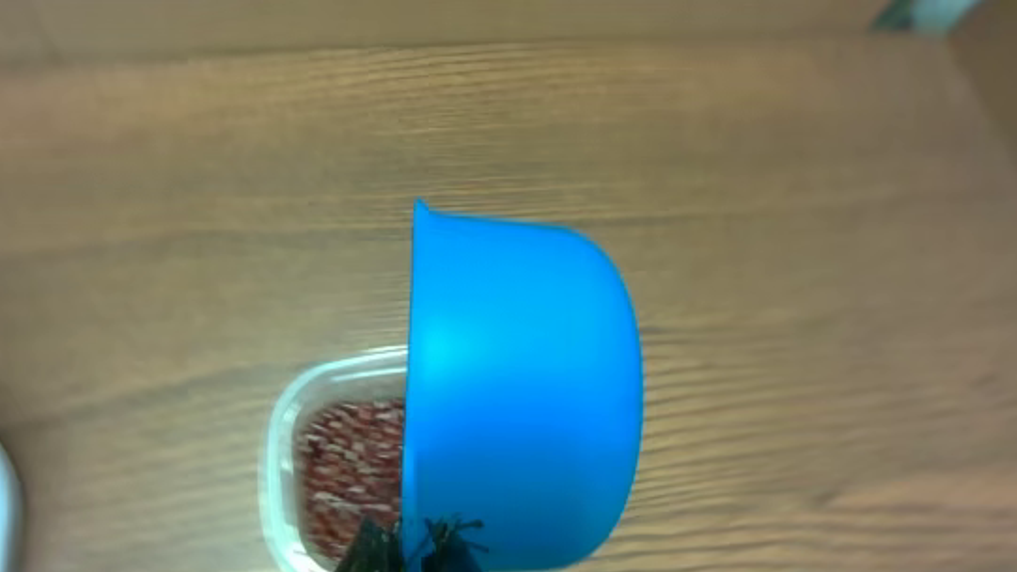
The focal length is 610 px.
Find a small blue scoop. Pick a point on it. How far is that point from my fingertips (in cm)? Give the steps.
Where the fingertips would meet: pixel (422, 559), depth: about 9.5 cm
Small blue scoop: pixel (523, 433), depth: about 10.6 cm
Forward = object depth - fingertip depth = 10.6 - 9.5 = 1.1 cm
Right of the fingertips: about 1.8 cm
Down from the fingertips: about -1.8 cm
Total distance = sqrt(forward^2 + right^2 + down^2) = sqrt(1.1^2 + 1.8^2 + (-1.8)^2) = 2.8 cm
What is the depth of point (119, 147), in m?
0.428
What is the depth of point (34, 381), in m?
0.364
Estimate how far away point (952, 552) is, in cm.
36.4
